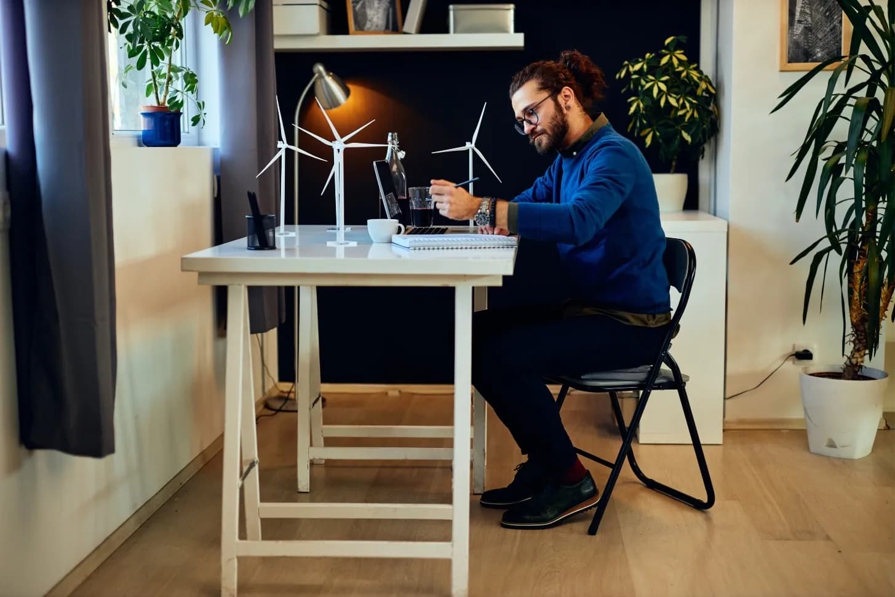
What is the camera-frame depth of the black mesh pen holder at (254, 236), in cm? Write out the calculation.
Edges: (261, 215), (261, 249)
Real size across the view ~ 8.2 cm
Size in the image = 249 - 215 = 34 px
Focal length ~ 990 px
Distance = focal length * real size / size in the image = 990 * 8.2 / 34 = 238.8 cm
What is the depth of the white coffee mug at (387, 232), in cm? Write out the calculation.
Edges: (367, 229), (404, 229)
Real size across the view ~ 9.7 cm
Size in the image = 404 - 367 = 37 px
Distance = focal length * real size / size in the image = 990 * 9.7 / 37 = 259.5 cm
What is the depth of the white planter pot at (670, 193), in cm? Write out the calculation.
Edges: (670, 173), (670, 213)
Real size across the view ~ 15.6 cm
Size in the image = 213 - 173 = 40 px
Distance = focal length * real size / size in the image = 990 * 15.6 / 40 = 386.1 cm
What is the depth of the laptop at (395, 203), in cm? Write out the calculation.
Edges: (374, 161), (442, 233)
Real size across the view ~ 27.3 cm
Size in the image = sqrt((442 - 374)**2 + (233 - 161)**2) = 99 px
Distance = focal length * real size / size in the image = 990 * 27.3 / 99 = 273.0 cm
